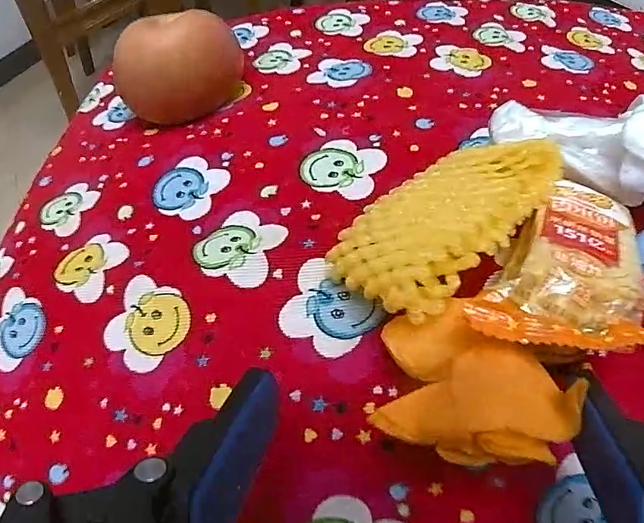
Along the viewing direction, how far away is the orange label seen at column 576, row 267? (Unit: centimeters) Number only.
Answer: 11.0
Along the viewing direction, how far away is the red apple seen at column 177, row 66? (Unit: centimeters) Number only.
Answer: 22.3
Along the viewing direction, how far away is the counter seen at column 143, row 176? (Unit: centimeters) Number only.
Answer: 22.5
Along the viewing direction, how far away is point column 430, row 400? (Unit: centimeters) Number only.
Answer: 11.1
Along the viewing direction, how far away is the white crumpled plastic bag seen at column 636, row 145? (Unit: centimeters) Number only.
Answer: 14.2
Along the viewing direction, how far away is point column 504, row 324? (Unit: centimeters) Number only.
Answer: 10.6
